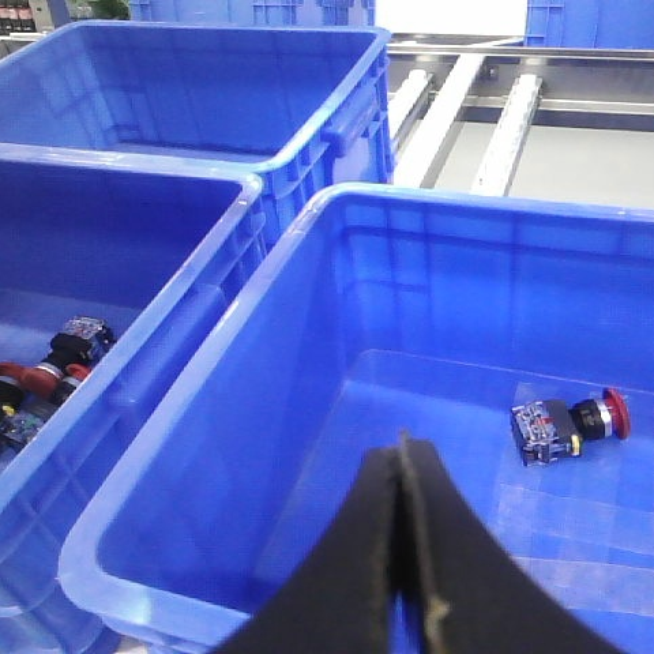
[INFO] the stocked crate at pixel (420, 312) lateral displacement: 21mm to the right
[INFO] the stocked crate at pixel (420, 312) distance along gripper axis: 404mm
